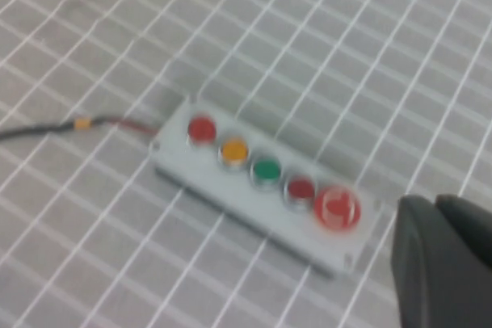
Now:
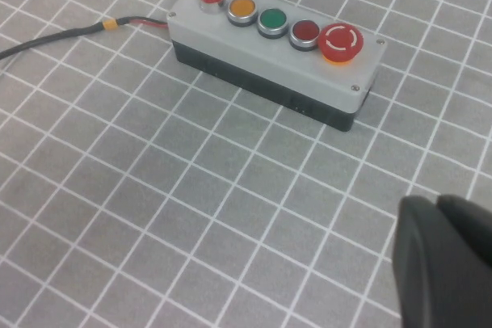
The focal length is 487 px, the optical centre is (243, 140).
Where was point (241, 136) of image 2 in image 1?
[219, 276]
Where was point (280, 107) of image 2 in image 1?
[264, 242]
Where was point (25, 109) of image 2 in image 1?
out of view
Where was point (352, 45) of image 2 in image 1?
[350, 215]
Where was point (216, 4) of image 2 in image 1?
[206, 142]
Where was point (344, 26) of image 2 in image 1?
[343, 190]
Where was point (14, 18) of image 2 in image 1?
out of view
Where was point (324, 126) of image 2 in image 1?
[308, 269]
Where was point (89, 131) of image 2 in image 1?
[51, 258]
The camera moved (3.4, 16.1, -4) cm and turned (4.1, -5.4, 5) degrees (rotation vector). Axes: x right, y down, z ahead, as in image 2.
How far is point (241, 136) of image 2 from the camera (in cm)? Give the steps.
In image 1: (219, 276)
Lens distortion: small
With the camera's turn undone = (219, 276) rotated by (-4.1, 5.4, -5) degrees = (279, 314)
Disparity in y = 314 − 136 = 178 px
Pixels from centre = 314 − 140 = 174 px
Depth = (focal length × move down − pixels from centre × move ahead) ÷ disparity = (487 × 16.1 − 174 × (-4)) ÷ 178 = (7840.7 − (-696)) ÷ 178 = 8536.7 ÷ 178 = 48.0 cm
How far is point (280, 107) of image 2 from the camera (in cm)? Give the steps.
In image 1: (264, 242)
Lens distortion: small
With the camera's turn undone = (264, 242) rotated by (-4.1, 5.4, -5) degrees = (322, 276)
Disparity in y = 276 − 107 = 169 px
Pixels from centre = 276 − 140 = 136 px
Depth = (focal length × move down − pixels from centre × move ahead) ÷ disparity = (487 × 16.1 − 136 × (-4)) ÷ 169 = (7840.7 − (-544)) ÷ 169 = 8384.7 ÷ 169 = 49.6 cm
